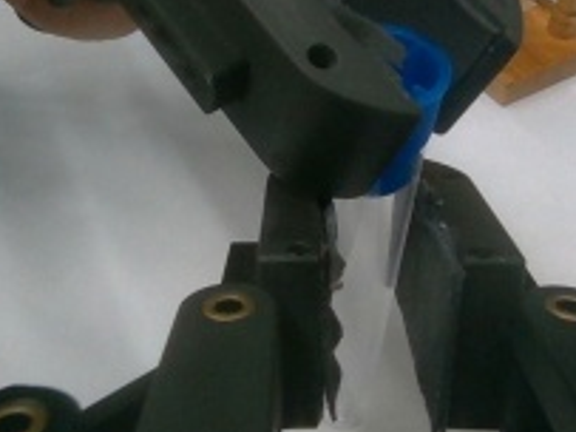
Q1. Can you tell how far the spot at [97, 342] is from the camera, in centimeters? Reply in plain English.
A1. The z-distance from the camera to the spot at [97, 342] is 22.6 cm.

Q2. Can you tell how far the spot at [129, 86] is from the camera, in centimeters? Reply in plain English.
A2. The z-distance from the camera to the spot at [129, 86] is 31.5 cm.

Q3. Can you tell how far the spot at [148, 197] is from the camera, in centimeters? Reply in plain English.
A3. The z-distance from the camera to the spot at [148, 197] is 26.8 cm.

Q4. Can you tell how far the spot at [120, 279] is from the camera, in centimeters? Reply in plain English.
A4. The z-distance from the camera to the spot at [120, 279] is 24.3 cm.

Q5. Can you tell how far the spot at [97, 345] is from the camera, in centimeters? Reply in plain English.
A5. The z-distance from the camera to the spot at [97, 345] is 22.6 cm.

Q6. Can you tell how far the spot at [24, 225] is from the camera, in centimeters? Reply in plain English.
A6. The z-distance from the camera to the spot at [24, 225] is 26.2 cm.

